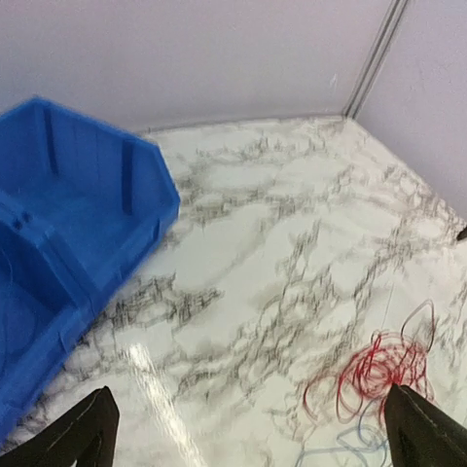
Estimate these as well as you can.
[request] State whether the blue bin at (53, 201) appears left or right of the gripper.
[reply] left
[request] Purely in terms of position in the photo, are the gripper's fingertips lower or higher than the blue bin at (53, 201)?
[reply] lower
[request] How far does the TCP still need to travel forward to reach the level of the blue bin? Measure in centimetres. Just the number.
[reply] 29.4
